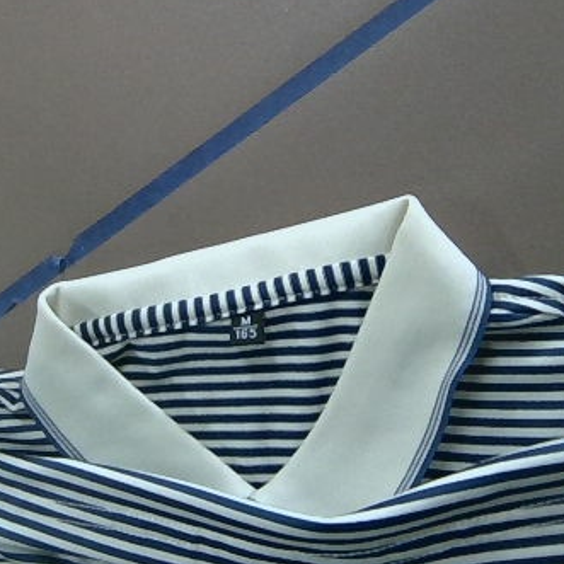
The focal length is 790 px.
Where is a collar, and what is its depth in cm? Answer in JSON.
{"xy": [374, 435], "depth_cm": 26.2}
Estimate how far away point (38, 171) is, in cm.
36.4
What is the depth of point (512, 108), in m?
0.301
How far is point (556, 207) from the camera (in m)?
0.288
